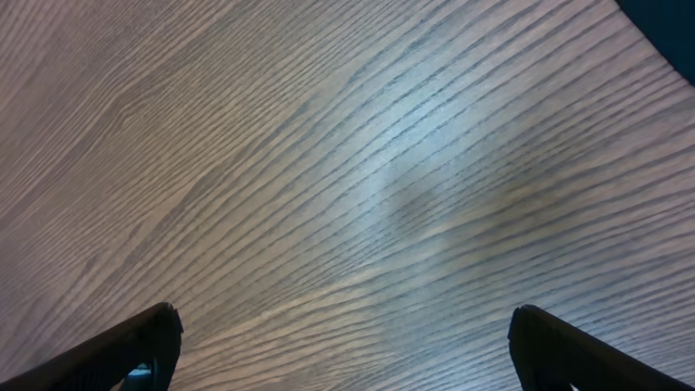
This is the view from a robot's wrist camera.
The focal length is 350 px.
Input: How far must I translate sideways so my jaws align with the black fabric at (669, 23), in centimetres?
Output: right: 16.6
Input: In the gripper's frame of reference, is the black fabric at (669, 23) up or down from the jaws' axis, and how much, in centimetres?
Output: up: 7.6
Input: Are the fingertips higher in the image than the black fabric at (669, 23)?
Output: no
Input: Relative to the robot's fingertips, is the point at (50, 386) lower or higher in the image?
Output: lower
